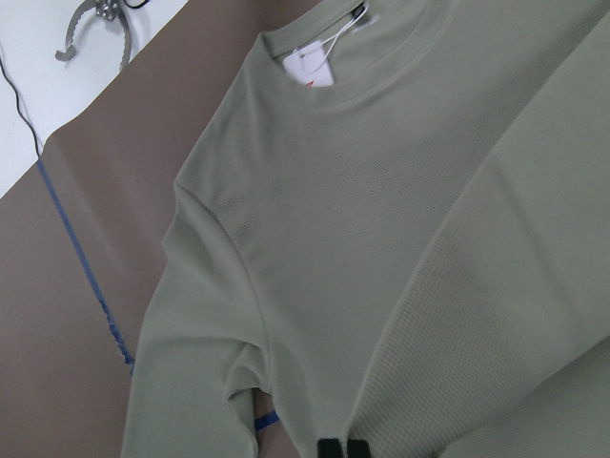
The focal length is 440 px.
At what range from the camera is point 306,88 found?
0.40 m

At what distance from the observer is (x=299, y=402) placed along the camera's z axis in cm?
39.5

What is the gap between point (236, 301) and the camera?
430 mm

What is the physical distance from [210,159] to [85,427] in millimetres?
355

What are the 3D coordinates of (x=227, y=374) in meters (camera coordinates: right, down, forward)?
(-0.078, 0.145, 0.436)

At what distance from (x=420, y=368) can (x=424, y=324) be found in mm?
20

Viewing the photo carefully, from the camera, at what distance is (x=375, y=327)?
0.37m

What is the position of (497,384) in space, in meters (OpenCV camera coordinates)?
(0.089, 0.073, 0.206)

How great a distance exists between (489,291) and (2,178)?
0.81 meters

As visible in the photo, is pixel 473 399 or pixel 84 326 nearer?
pixel 473 399

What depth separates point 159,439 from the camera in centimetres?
47.0

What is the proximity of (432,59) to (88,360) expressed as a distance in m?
0.49

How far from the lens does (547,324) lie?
228 millimetres

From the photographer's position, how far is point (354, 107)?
380 mm

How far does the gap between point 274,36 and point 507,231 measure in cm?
28.6

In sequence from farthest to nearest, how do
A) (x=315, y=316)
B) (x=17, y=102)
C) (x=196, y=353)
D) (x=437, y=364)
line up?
(x=17, y=102)
(x=196, y=353)
(x=315, y=316)
(x=437, y=364)

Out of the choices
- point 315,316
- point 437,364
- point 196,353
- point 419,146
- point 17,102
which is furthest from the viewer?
point 17,102

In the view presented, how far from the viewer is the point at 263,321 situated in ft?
1.37

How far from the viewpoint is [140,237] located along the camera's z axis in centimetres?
48.2

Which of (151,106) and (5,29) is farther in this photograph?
(5,29)

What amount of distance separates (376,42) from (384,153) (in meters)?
0.09

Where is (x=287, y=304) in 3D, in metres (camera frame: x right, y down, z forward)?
(-0.017, 0.071, 0.405)

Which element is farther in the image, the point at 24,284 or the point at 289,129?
the point at 24,284
